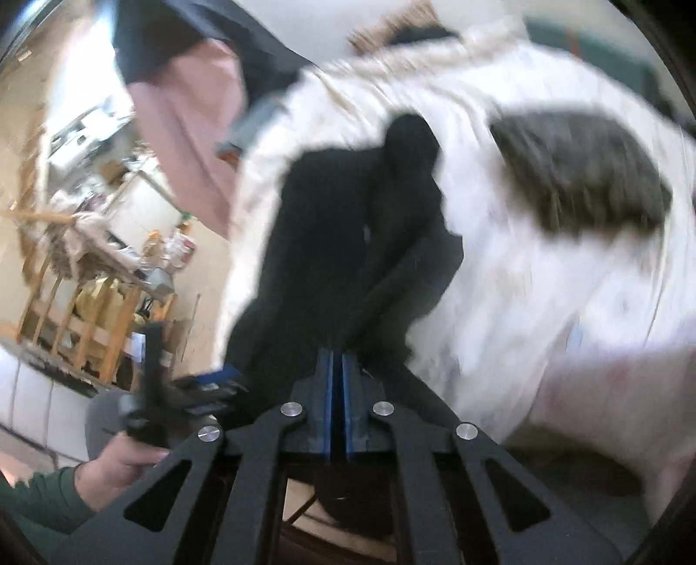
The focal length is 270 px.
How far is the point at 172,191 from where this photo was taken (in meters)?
0.893

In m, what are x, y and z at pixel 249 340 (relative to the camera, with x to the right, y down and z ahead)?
(-0.136, 0.079, 0.397)

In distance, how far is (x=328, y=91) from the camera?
86.1cm

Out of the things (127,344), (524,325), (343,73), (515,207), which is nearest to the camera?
(524,325)

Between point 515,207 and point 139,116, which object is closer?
point 515,207

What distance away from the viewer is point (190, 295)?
1656mm

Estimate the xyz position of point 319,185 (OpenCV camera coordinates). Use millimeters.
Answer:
(-38, -219, 534)

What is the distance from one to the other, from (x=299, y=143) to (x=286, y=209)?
0.326 meters

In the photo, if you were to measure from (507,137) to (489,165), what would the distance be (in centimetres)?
8.8

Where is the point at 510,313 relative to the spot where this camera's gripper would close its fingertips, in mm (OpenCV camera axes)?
(195, -9, 128)

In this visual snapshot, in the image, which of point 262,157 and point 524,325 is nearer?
point 524,325

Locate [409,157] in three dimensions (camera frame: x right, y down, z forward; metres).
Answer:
(0.142, -0.256, 0.464)

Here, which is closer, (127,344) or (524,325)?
(524,325)

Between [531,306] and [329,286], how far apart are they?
0.281 m

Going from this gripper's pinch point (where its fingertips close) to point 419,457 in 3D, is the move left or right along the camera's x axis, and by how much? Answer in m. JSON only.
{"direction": "right", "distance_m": 0.021}

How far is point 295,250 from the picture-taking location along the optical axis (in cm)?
47.9

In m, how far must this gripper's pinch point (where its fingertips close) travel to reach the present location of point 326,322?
0.239

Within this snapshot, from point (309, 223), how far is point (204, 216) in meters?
0.743

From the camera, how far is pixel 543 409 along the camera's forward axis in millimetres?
198

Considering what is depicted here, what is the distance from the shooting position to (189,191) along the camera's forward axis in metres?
0.896

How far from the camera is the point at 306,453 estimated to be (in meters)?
0.067

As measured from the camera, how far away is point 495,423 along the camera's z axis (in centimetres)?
22.1

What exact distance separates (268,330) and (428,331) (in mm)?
235

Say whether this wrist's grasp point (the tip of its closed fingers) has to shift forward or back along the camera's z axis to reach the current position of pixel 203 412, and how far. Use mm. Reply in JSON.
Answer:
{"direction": "forward", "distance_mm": 71}

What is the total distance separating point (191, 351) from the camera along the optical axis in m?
1.350

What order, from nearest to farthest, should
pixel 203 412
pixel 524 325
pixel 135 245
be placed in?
pixel 203 412
pixel 524 325
pixel 135 245

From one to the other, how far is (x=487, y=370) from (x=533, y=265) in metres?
0.146
